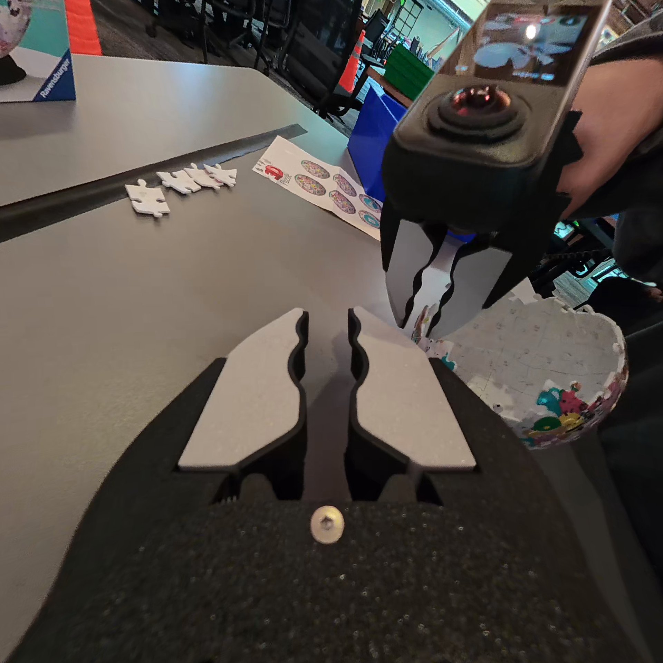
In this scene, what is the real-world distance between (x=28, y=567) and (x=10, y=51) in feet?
1.046

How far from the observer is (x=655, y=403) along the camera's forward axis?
303mm

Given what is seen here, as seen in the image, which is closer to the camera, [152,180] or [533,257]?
[533,257]

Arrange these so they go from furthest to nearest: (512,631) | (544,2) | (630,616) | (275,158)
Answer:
(275,158), (630,616), (544,2), (512,631)

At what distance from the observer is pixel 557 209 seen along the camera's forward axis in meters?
0.135

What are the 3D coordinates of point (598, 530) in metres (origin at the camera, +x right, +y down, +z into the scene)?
(0.246, 0.184, 0.257)

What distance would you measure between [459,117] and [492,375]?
23.1cm

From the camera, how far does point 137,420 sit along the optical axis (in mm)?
137

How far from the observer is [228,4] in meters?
2.043

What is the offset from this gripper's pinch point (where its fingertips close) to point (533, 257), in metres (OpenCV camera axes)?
(0.111, -0.031, 0.008)

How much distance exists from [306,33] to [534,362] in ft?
8.055

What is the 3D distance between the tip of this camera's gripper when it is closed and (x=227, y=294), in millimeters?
101

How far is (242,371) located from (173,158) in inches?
11.23

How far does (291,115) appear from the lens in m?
0.513

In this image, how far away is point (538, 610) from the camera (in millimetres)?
40

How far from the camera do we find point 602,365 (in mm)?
176

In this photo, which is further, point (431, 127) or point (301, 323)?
point (301, 323)

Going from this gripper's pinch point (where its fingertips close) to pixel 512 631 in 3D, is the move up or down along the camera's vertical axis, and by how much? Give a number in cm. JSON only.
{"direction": "down", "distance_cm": 5.1}

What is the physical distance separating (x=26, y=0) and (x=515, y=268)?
0.365 meters

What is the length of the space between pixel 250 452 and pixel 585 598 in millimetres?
64

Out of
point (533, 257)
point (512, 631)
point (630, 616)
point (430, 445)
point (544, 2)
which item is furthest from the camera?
point (630, 616)

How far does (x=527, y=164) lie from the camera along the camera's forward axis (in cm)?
6.7

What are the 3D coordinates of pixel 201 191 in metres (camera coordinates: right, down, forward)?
(-0.122, -0.132, 0.262)

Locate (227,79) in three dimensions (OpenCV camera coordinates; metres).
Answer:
(-0.173, -0.419, 0.462)

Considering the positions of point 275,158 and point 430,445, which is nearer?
point 430,445

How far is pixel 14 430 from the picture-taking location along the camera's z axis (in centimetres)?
11.5

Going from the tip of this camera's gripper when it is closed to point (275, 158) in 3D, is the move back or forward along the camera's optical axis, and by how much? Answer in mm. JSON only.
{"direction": "forward", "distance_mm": 235}
